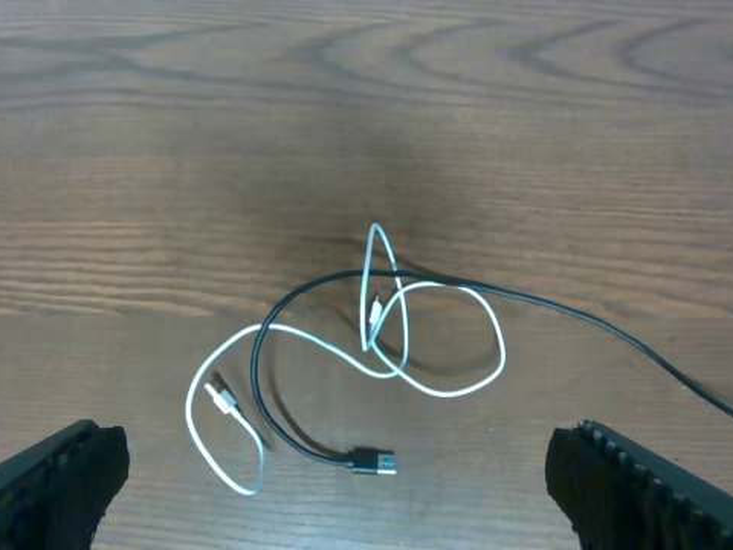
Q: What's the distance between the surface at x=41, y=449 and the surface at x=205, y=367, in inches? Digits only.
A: 12.1
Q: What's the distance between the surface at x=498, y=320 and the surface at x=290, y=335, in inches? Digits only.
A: 6.3
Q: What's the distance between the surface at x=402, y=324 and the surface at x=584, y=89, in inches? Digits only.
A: 10.7
